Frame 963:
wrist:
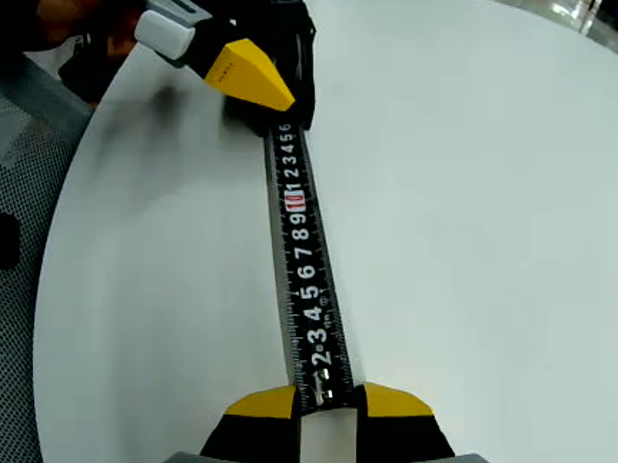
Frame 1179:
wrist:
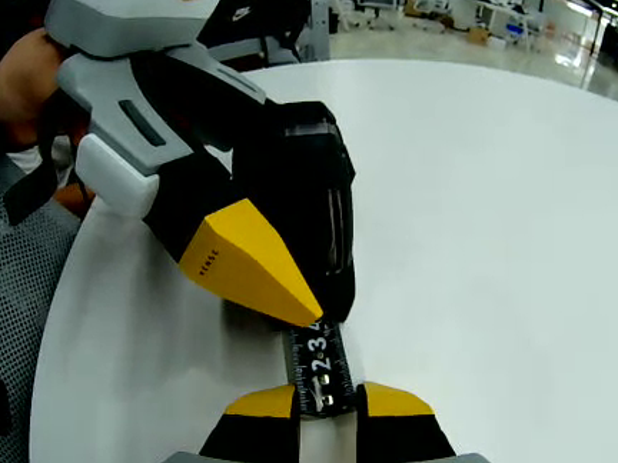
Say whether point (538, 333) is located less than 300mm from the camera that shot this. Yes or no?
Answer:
yes
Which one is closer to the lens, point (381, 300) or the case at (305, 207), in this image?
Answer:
the case at (305, 207)
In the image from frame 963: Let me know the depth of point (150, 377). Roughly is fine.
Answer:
128mm
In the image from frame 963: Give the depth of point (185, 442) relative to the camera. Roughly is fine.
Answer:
114mm
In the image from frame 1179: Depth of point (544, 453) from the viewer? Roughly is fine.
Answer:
83mm
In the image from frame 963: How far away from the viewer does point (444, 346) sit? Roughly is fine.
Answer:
128mm
